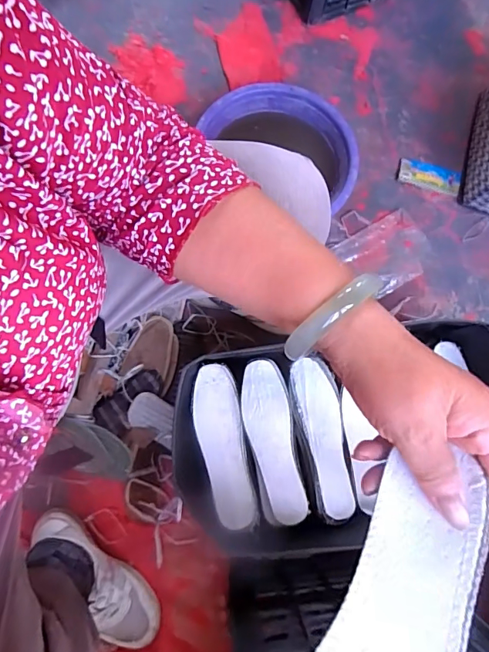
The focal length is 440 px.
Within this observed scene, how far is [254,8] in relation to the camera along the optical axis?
3.051 feet

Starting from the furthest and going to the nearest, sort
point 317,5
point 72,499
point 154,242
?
point 317,5 > point 72,499 > point 154,242

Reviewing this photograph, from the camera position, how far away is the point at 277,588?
2.241 ft

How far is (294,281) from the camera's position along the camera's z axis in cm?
26.6

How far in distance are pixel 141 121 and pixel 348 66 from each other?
0.81 metres

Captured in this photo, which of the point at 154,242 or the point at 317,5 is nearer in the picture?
the point at 154,242

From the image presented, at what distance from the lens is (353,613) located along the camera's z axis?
266 mm

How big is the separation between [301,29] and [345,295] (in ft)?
3.08

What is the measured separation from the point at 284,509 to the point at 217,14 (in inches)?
40.24

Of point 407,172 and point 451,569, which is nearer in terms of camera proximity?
point 451,569

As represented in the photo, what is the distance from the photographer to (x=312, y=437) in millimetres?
692

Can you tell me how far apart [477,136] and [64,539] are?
1.02 meters

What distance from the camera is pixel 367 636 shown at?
0.26m

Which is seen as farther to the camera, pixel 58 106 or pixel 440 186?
pixel 440 186

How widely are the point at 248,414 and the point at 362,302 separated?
1.451 feet

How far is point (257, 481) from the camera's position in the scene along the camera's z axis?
67.2 cm

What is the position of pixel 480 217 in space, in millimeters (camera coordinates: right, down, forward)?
(460, -218, 866)

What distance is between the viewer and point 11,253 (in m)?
0.22

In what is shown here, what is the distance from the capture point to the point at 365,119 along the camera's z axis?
0.89m

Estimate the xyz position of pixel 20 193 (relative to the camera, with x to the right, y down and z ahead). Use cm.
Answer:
(-11.9, -7.1, 21.7)

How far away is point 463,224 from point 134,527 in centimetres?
80.7

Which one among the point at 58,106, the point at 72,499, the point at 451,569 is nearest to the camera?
the point at 58,106

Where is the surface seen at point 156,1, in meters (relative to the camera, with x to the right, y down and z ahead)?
(-0.204, -0.749, 0.909)
